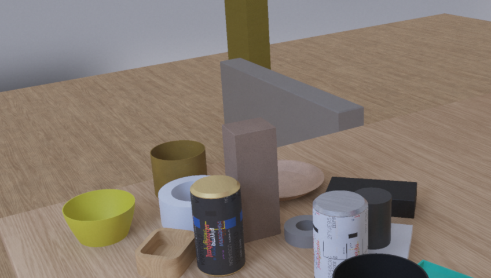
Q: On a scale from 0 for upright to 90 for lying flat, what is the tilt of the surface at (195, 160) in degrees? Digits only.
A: 0
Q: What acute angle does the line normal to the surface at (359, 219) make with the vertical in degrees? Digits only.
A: 90
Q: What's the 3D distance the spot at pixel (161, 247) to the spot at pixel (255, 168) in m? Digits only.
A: 0.176
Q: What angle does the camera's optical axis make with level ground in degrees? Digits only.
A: 21
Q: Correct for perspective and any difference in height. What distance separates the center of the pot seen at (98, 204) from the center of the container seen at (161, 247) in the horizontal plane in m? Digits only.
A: 0.142
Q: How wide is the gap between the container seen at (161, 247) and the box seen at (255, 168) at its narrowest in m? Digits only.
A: 0.066
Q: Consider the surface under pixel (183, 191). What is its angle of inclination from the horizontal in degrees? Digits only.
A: 90
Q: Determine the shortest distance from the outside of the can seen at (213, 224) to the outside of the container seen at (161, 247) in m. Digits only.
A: 0.010
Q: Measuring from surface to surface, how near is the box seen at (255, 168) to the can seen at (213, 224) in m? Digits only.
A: 0.028
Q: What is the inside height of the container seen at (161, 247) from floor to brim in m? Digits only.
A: 0.024
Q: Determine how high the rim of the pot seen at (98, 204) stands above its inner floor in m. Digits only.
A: 0.048
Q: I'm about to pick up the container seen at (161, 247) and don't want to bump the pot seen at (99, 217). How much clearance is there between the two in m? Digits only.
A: 0.051
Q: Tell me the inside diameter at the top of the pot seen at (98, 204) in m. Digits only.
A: 0.105
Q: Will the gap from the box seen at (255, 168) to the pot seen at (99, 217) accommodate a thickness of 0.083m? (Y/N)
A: Y
